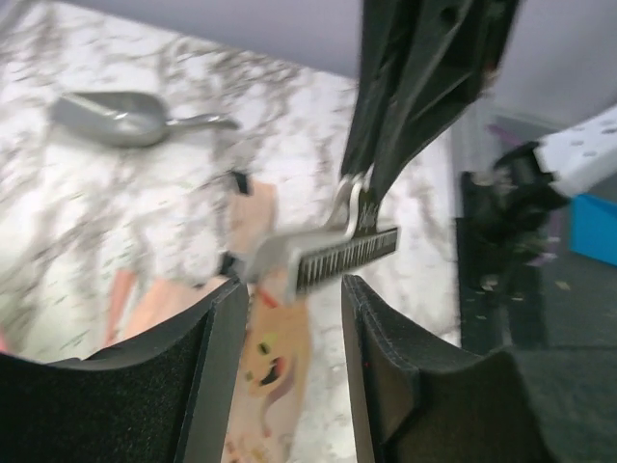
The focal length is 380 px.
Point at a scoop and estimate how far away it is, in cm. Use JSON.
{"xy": [122, 120], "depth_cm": 49.9}
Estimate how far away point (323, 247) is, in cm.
14.9
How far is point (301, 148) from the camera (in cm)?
56.5
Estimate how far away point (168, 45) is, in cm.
61.1
